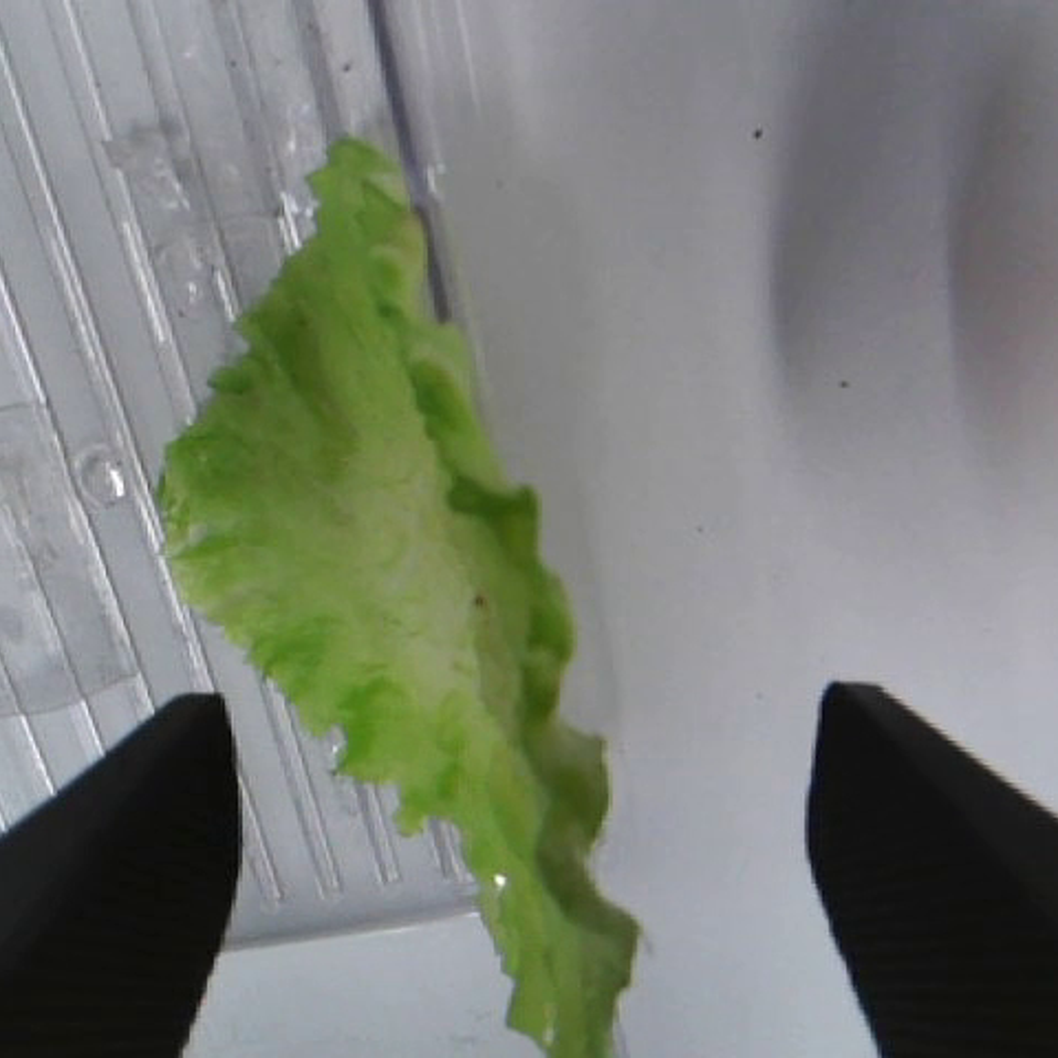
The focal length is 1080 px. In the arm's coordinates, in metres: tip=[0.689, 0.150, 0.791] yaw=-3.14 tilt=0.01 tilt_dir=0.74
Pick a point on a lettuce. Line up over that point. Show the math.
Lettuce: at (351, 527)
Going straight down, the gripper lands at: (516, 548)
Gap right in the image: about -0.025 m
Gap up in the image: about 0.007 m
Image right, in the arm's axes = (cos(yaw), sin(yaw)) = (cos(-3.14), sin(-3.14)) = (-1.000, -0.002)
Image up, in the arm's axes = (-sin(yaw), cos(yaw)) = (0.002, -1.000)
Move = gap right * image right + gap up * image up = -0.025 * (-1.000, -0.002) + 0.007 * (0.002, -1.000) = (0.025, -0.007) m
Goal = tip + move = (0.689, 0.150) + (0.025, -0.007) = (0.714, 0.143) m
Distance to move = sqrt(0.025^2 + (-0.007)^2) = 0.026 m
Lined up to begin with (within 0.02 m)? 0.026 >= 0.02, so no
